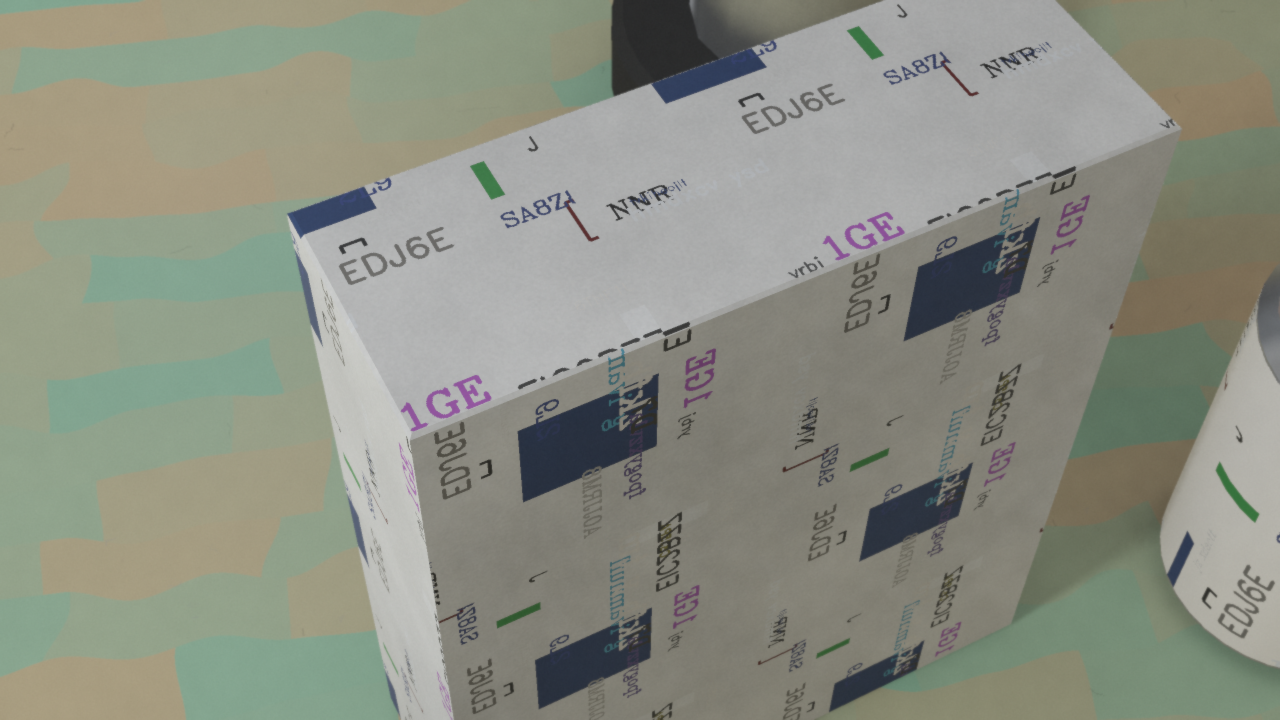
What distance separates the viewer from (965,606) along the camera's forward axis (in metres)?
0.487

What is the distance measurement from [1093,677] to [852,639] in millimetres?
83

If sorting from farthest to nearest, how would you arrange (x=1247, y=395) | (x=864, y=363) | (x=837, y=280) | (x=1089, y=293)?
(x=1247, y=395)
(x=1089, y=293)
(x=864, y=363)
(x=837, y=280)

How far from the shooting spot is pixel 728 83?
1.192 ft

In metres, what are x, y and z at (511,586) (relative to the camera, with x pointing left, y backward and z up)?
(0.026, -0.363, -0.045)

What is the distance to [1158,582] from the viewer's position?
524 mm

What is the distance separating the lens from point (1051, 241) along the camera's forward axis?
36.6cm

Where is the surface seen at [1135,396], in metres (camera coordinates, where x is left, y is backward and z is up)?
(-0.155, -0.565, -0.011)

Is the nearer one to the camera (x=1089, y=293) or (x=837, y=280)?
(x=837, y=280)

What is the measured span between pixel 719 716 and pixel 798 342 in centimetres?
14.9

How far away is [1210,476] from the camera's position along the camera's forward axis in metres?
0.481

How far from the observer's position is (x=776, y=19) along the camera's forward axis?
577 mm

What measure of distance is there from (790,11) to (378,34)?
0.558 feet

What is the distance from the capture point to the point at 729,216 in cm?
34.1

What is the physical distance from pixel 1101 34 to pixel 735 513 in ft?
1.160

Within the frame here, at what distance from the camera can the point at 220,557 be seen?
52.6cm

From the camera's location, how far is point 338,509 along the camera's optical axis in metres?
0.536

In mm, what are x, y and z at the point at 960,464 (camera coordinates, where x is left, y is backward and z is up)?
(-75, -421, -24)

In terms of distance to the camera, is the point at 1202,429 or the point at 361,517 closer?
the point at 361,517

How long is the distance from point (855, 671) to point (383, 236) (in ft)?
0.688

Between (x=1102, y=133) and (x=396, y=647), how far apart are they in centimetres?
20.8

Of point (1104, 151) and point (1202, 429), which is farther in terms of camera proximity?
point (1202, 429)

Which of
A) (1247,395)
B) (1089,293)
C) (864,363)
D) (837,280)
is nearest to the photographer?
(837,280)
